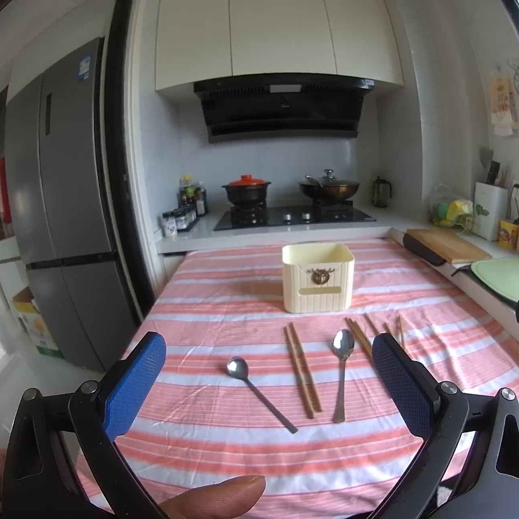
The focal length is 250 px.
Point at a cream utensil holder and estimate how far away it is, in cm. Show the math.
Position in the image: (317, 271)
Edge pixels: (282, 278), (352, 278)
Apparent size = 352 - 282 = 70 px
True size: about 15.3 cm
Distance from the camera = focal length * true size / apparent size = 250 * 15.3 / 70 = 54.6 cm
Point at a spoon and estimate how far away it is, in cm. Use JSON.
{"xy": [237, 366], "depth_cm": 38.8}
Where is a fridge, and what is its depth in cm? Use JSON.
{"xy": [60, 204], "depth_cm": 81.2}
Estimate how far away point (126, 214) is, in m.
0.841
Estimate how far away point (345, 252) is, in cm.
57.2
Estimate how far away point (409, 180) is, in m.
1.077
